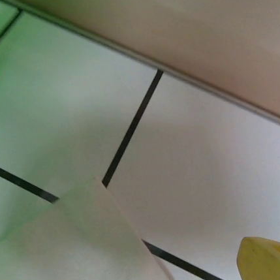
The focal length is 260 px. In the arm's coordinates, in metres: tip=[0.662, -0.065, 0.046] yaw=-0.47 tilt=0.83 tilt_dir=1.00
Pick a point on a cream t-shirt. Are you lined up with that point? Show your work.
Cream t-shirt: at (87, 258)
Spot straight below the gripper: (105, 250)
Error right in the image ≈ -0.008 m
Error up in the image ≈ -0.003 m
Image right, in the arm's axes = (cos(yaw), sin(yaw)) = (cos(-0.47), sin(-0.47)) = (0.892, -0.453)
Image up, in the arm's axes = (-sin(yaw), cos(yaw)) = (0.453, 0.892)
Move = error right × image right + error up × image up = -0.008 × (0.892, -0.453) + (-0.003) × (0.453, 0.892) = (-0.008, 0.001) m
Goal = tip + move = (0.662, -0.065) + (-0.008, 0.001) = (0.654, -0.064) m
Length of the move = √((-0.008)² + 0.001²) = 0.008 m
Lined up (within 0.02 m)? 0.008 < 0.02, so yes
